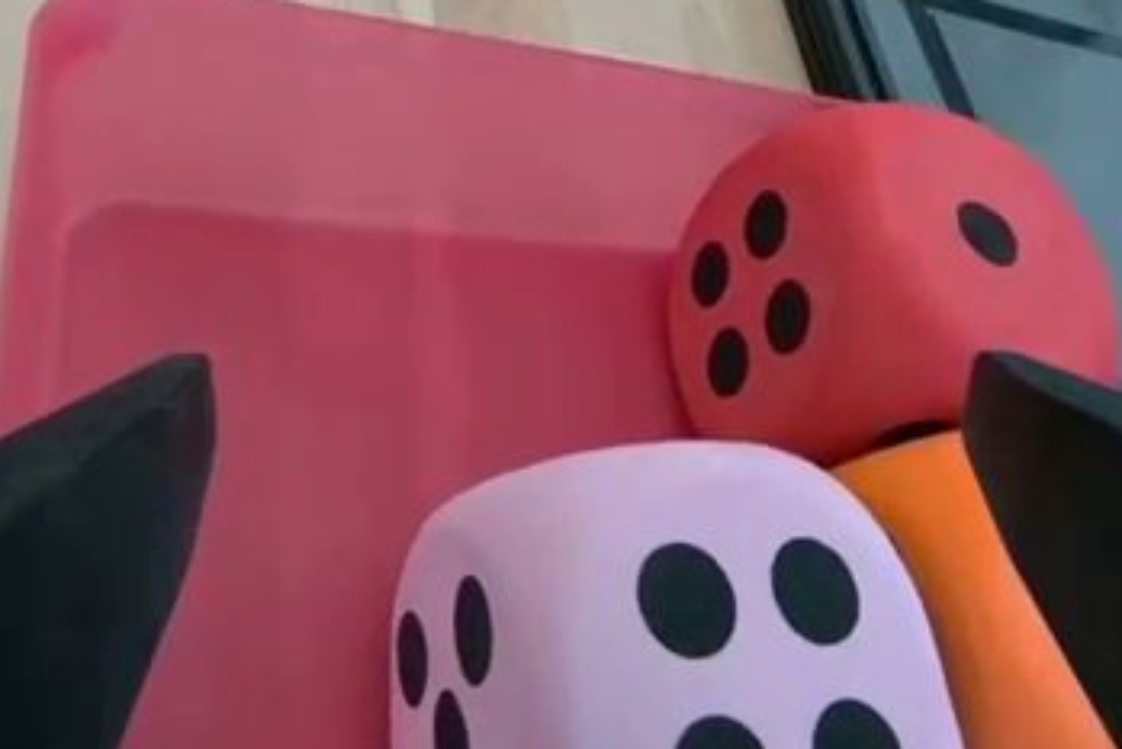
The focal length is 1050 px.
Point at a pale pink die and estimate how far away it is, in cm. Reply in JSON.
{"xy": [673, 634], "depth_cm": 16.1}
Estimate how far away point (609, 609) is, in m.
0.160
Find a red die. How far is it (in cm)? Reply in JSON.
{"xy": [879, 294], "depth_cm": 23.0}
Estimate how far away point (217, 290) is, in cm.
25.0
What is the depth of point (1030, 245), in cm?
24.4
